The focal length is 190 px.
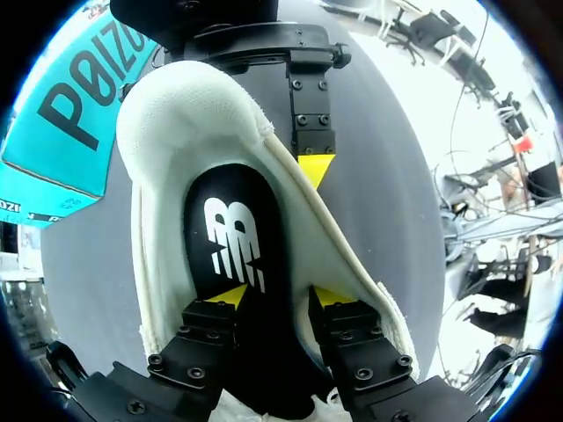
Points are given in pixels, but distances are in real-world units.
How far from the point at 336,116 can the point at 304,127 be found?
0.101m

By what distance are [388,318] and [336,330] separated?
2.8cm

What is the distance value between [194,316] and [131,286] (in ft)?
0.409

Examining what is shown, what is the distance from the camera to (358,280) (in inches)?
3.14

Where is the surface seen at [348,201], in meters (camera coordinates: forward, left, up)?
(0.148, -0.056, 0.012)

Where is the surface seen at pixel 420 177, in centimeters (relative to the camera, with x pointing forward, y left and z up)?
(15.8, -15.0, 4.2)

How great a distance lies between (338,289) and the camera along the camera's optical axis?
0.296ft

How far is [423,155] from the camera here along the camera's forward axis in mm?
164

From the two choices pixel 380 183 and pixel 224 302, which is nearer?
pixel 224 302

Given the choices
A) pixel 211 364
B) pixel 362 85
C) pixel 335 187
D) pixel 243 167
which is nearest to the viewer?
pixel 211 364

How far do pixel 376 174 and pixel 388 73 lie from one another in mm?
255

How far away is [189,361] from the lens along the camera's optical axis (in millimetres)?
44

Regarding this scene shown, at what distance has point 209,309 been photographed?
0.246 feet

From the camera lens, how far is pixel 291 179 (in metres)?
0.073

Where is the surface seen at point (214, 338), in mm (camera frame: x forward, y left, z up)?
(60, 28, -50)

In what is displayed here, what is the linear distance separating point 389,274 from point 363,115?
0.162m

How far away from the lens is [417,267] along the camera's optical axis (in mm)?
143

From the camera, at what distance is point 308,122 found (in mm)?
87

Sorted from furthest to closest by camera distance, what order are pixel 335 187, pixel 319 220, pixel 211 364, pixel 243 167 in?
pixel 335 187 > pixel 243 167 > pixel 319 220 > pixel 211 364

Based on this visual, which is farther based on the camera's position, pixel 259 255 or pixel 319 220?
pixel 259 255

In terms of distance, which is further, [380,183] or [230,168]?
[380,183]

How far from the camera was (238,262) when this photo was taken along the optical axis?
103 mm
